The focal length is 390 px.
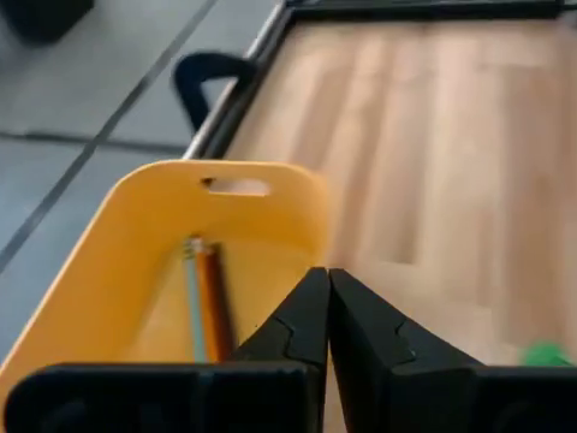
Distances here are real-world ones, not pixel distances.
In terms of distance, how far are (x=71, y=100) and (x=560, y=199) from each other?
2.482 m

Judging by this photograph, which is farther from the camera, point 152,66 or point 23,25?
point 23,25

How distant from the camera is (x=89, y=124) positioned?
202.1 centimetres

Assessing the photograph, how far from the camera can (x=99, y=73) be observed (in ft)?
7.666

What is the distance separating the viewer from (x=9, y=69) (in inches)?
103.61

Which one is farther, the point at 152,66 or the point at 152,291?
the point at 152,66

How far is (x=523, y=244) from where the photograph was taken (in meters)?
0.260

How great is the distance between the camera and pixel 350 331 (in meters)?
0.076

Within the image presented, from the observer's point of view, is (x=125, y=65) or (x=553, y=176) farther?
(x=125, y=65)

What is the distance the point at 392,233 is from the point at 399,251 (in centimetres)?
1.6

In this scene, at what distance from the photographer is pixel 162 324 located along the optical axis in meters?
0.271

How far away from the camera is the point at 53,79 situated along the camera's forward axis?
7.906 feet

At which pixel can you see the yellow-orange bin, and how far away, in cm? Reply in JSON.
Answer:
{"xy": [141, 253], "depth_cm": 27.3}

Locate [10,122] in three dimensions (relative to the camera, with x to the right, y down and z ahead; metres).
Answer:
(-1.553, -0.527, 2.200)

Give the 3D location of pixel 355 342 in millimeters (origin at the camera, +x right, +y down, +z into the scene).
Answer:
(13, 24, 73)

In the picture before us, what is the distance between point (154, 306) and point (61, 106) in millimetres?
2334

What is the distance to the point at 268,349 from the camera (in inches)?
2.45

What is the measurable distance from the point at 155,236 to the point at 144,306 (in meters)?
0.050
